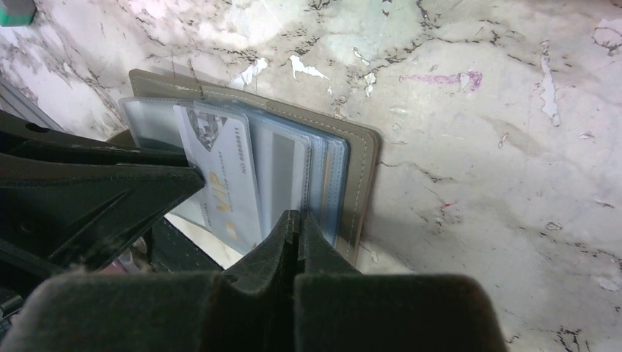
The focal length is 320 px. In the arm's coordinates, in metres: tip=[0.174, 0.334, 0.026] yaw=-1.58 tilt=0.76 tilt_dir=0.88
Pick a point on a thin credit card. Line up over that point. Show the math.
Thin credit card: at (213, 127)
Spot straight below the gripper: (320, 205)
Offset right in the picture: about -0.048 m
Offset up in the picture: about 0.038 m
Picture right, in the arm's axes = (cos(yaw), sin(yaw)) = (cos(-1.58), sin(-1.58)) = (-0.009, -1.000)
Picture up, in the arm's axes = (-sin(yaw), cos(yaw)) = (1.000, -0.009)
Move = offset right * picture right + offset up * picture up = -0.048 * (-0.009, -1.000) + 0.038 * (1.000, -0.009) = (0.038, 0.048) m
New position = tip + move = (0.174, 0.334) + (0.038, 0.048) = (0.212, 0.382) m
Distance to move = sqrt(0.038^2 + 0.048^2) = 0.061 m
Lined up already (within 0.02 m)? 0.061 >= 0.02, so no
